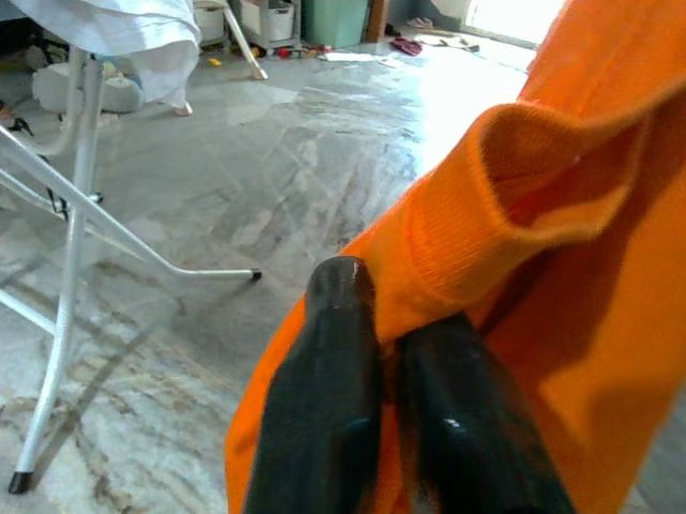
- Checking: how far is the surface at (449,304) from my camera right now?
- Roughly 6.4 centimeters
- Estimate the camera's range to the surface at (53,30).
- Roughly 34.2 centimeters
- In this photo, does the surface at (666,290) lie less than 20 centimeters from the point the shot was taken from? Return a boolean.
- True
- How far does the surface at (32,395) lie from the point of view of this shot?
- Roughly 78.7 centimeters
